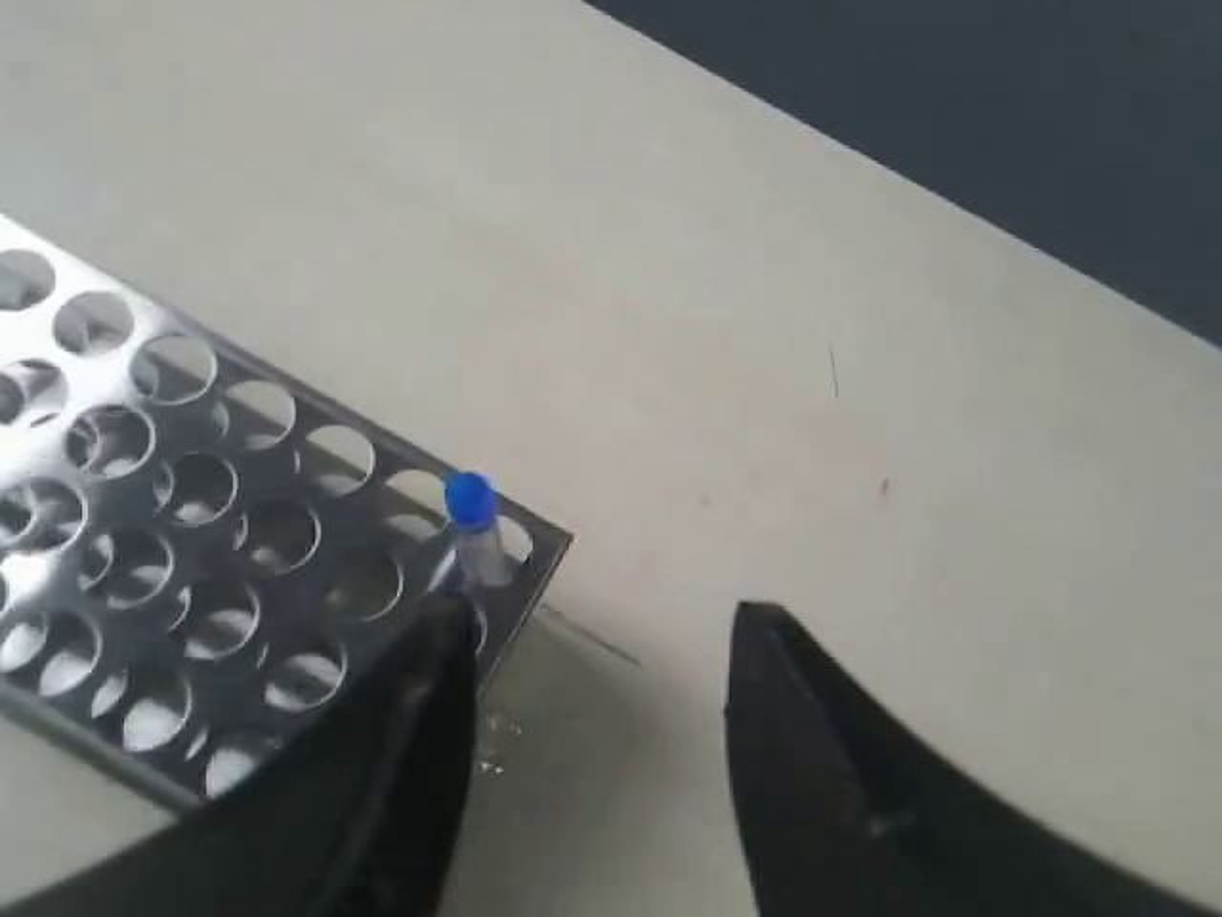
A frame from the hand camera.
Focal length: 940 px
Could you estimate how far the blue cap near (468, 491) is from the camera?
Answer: Roughly 0.233 metres.
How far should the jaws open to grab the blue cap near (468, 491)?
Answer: Probably around 0.013 metres.
